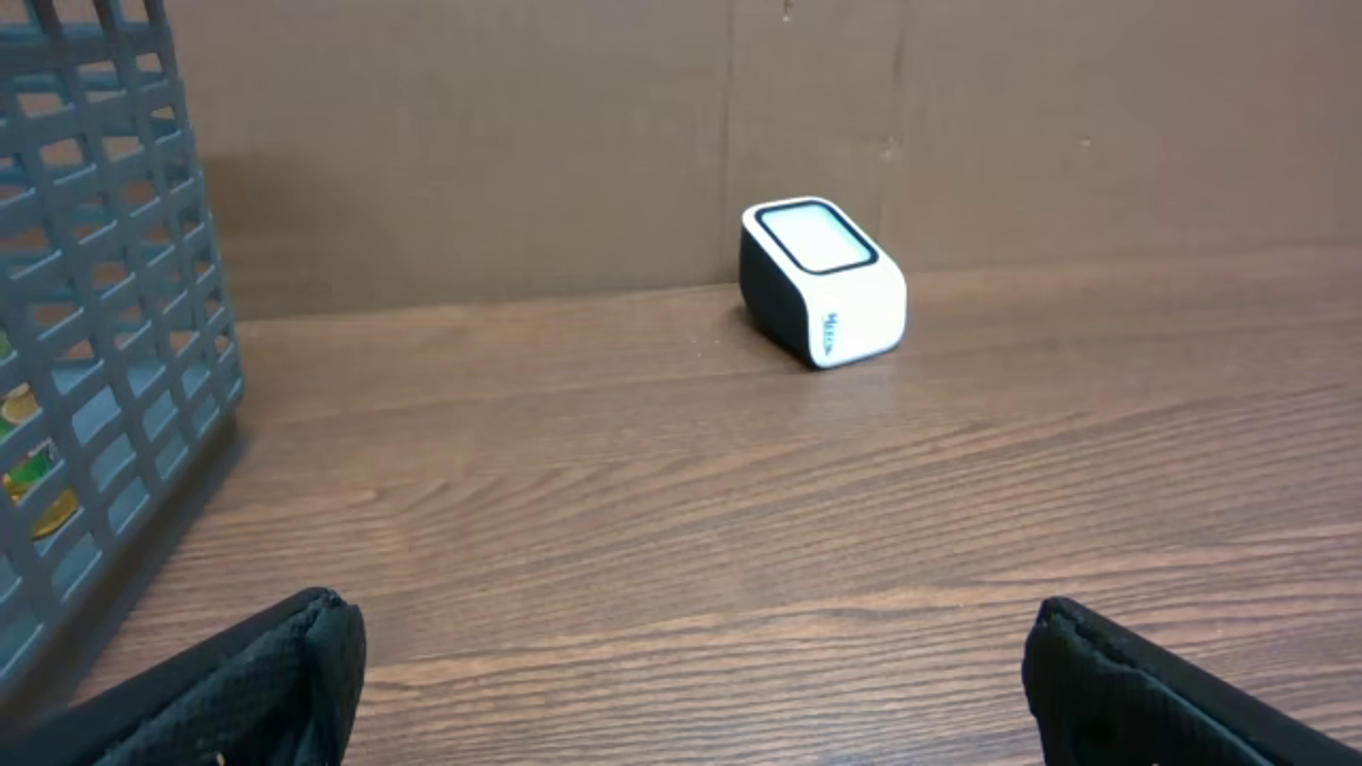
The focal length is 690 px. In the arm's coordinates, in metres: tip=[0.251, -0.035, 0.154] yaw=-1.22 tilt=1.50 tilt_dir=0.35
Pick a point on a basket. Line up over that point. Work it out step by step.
Basket: pixel (120, 364)
Going straight down, the gripper lands: below the image
Offset right in the image ≈ -0.235 m
Offset up in the image ≈ 0.186 m
Image right, in the arm's axes = (cos(yaw), sin(yaw)) = (cos(-1.22), sin(-1.22)) = (0.344, -0.939)
Image up, in the arm's axes = (-sin(yaw), cos(yaw)) = (0.939, 0.344)
Move = offset right × image right + offset up × image up = -0.235 × (0.344, -0.939) + 0.186 × (0.939, 0.344) = (0.094, 0.285) m
Goal = tip + move = (0.251, -0.035) + (0.094, 0.285) = (0.345, 0.250) m
Distance to move = √(0.094² + 0.285²) = 0.300 m
Lined up before the move (within 0.02 m)? 0.300 ≥ 0.02, so no
